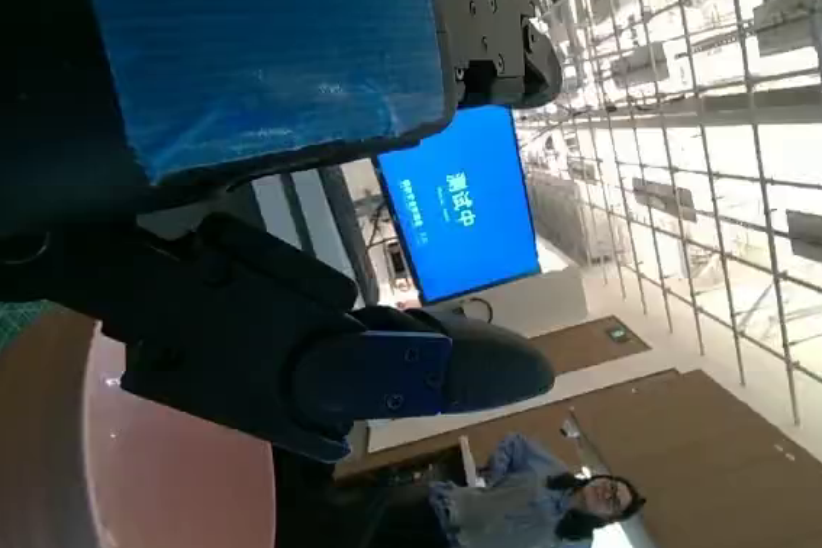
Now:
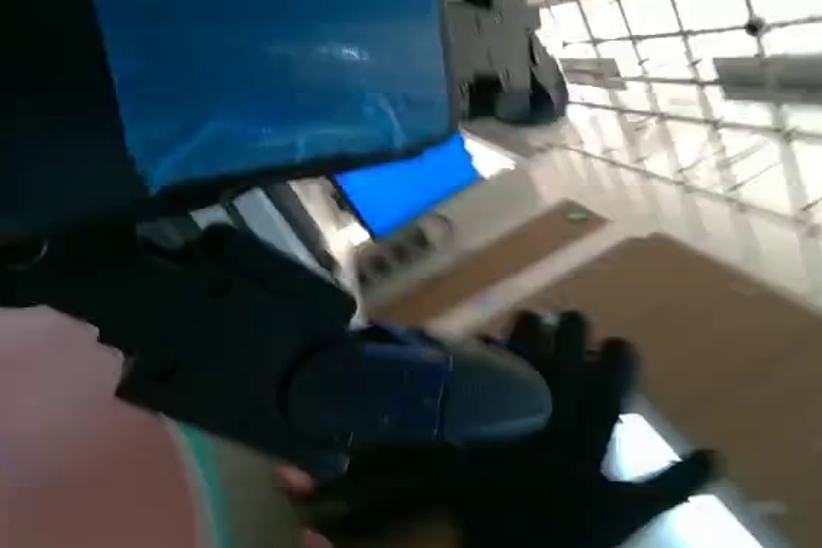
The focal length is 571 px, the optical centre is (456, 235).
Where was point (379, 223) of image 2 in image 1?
[431, 294]
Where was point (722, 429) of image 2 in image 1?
out of view
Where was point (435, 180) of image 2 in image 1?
[496, 262]
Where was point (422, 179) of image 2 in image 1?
[484, 257]
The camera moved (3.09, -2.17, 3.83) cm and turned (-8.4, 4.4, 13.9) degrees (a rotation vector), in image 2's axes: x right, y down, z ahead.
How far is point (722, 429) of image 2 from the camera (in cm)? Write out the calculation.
Match in image 1: out of view, so can't triangulate
Depth by eye: about 224.9 cm
